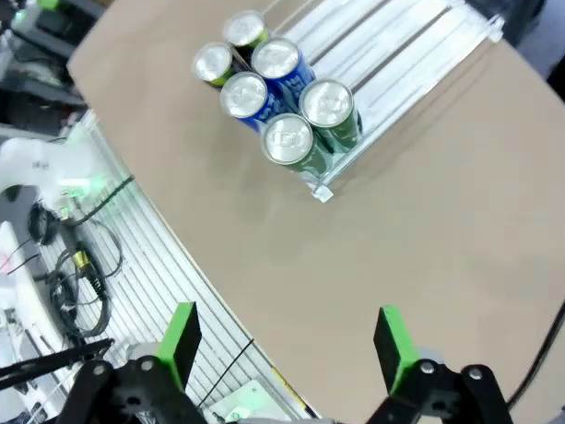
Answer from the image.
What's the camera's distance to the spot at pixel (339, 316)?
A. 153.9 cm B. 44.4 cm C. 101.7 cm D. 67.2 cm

B

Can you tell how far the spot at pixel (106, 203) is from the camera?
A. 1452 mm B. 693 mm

B

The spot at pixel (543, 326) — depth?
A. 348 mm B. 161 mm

A

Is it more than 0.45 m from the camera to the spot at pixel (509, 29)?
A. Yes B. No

A

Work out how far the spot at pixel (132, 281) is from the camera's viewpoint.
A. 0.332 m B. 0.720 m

B

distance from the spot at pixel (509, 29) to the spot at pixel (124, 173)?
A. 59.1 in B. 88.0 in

A

